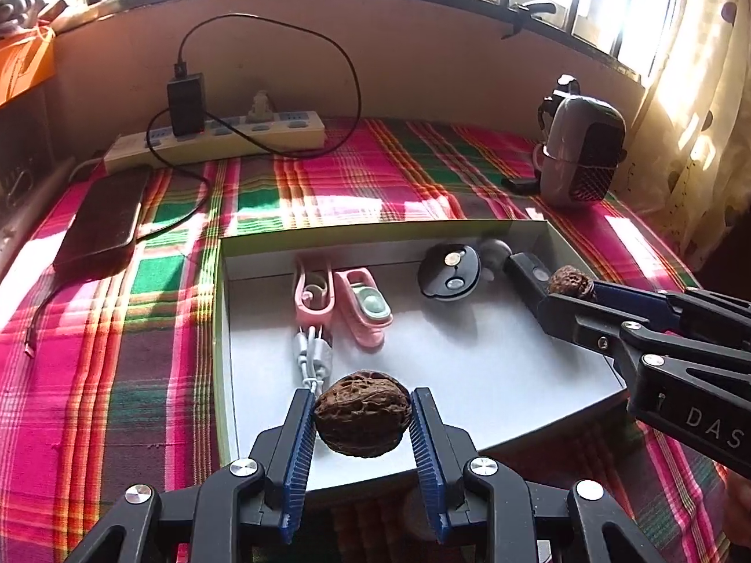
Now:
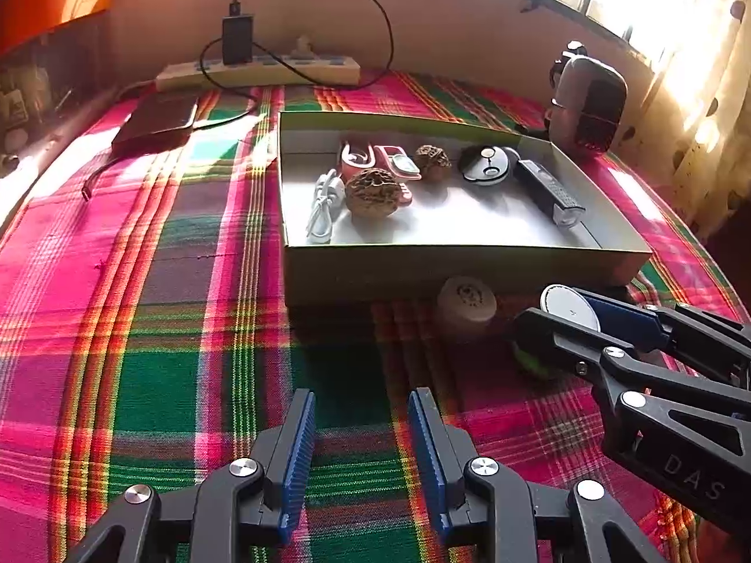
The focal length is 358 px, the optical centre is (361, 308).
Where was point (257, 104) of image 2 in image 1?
[209, 192]
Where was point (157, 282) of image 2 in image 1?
[113, 476]
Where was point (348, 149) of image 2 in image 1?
[303, 282]
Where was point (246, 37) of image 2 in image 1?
[195, 103]
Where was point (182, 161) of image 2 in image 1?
[124, 294]
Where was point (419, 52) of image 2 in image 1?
[391, 95]
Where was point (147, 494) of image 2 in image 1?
on the gripper
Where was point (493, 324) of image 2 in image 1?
hidden
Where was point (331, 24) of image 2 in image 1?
[292, 72]
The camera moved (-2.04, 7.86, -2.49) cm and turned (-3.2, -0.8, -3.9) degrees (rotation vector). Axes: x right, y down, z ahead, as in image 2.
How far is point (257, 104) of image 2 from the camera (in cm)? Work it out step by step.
Match in image 1: (209, 192)
Lens distortion: too large to triangulate
Depth ≈ 31.0 cm
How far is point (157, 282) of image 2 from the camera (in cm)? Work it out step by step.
Match in image 1: (113, 476)
Lens distortion: too large to triangulate
Depth ≈ 15.7 cm
